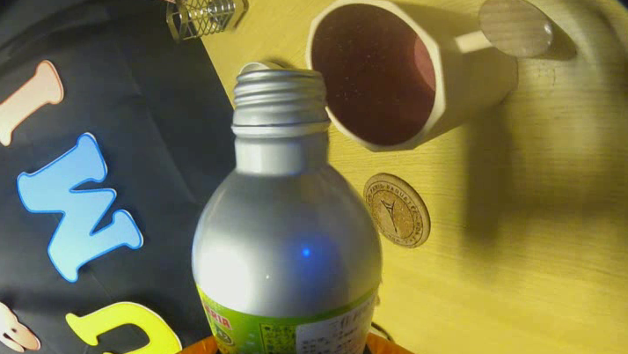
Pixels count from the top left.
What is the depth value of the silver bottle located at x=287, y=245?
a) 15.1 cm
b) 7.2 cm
b
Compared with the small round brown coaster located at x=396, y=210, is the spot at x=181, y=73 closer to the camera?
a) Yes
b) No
b
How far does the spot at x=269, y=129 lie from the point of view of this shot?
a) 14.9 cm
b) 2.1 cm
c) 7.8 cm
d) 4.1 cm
c
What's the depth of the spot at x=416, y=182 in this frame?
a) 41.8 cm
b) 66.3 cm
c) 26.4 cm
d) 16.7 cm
c
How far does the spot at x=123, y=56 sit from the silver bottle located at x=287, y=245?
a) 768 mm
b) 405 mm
a
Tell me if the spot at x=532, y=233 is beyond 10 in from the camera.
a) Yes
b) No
b
